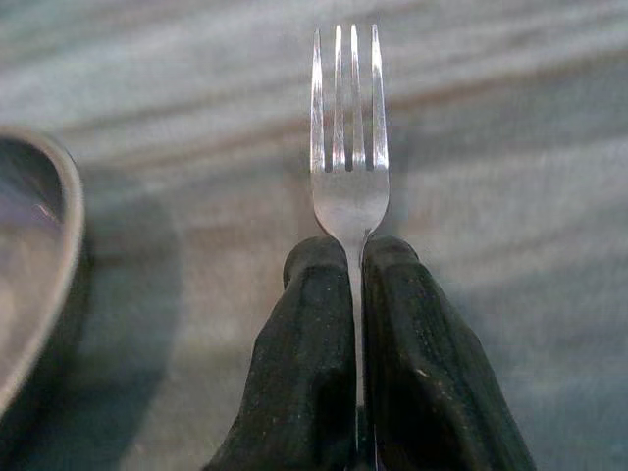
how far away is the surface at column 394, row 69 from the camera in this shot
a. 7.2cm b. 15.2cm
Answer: b.
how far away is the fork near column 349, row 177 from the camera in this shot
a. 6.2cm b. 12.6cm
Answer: b.
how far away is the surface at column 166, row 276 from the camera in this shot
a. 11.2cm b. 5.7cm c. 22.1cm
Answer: a.
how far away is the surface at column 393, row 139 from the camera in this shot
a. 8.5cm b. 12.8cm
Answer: b.
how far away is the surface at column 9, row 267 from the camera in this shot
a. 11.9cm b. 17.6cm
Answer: a.
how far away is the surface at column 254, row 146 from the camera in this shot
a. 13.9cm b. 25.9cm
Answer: a.
